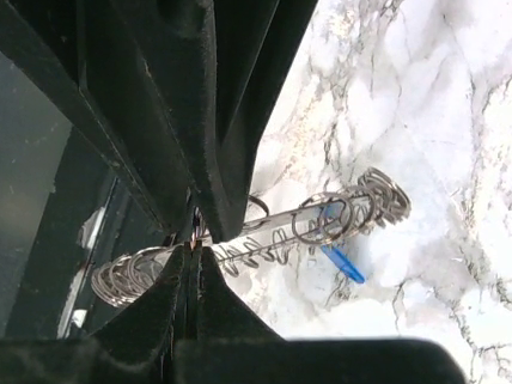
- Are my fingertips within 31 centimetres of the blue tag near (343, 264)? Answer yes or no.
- yes
